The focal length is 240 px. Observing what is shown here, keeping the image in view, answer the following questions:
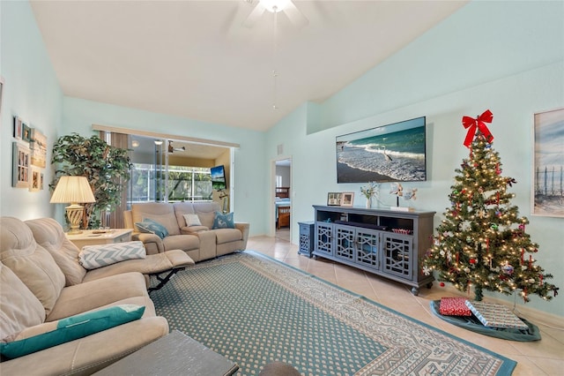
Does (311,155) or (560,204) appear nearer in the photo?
(560,204)

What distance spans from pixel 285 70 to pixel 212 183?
11.1ft

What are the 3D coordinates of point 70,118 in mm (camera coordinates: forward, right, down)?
(4039, -3609, -1178)

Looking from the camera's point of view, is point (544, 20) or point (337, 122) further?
point (337, 122)

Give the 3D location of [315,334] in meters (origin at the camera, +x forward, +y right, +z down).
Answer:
(1.98, 0.28, 1.21)

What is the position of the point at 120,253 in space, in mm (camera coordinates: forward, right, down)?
(2363, -1611, 654)

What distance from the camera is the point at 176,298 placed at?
2572 mm

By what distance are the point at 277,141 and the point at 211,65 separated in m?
2.54

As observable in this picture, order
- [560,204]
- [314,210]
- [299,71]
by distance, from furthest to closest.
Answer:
[314,210], [299,71], [560,204]

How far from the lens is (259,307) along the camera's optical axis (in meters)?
2.40

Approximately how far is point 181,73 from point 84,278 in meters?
3.06

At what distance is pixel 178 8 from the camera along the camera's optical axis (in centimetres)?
260

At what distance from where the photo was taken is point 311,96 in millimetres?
4746

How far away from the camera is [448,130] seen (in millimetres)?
2922

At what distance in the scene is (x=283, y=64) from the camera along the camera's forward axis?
147 inches

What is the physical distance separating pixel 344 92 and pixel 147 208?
410 centimetres

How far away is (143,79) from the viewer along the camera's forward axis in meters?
3.75

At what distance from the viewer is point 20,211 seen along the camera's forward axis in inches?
88.2

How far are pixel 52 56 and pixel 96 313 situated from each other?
3723 mm

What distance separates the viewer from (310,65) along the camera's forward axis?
381 cm

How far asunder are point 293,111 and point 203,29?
2664 millimetres

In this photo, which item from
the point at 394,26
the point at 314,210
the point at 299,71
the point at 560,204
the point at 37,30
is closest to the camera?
the point at 560,204

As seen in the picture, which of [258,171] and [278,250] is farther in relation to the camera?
[258,171]
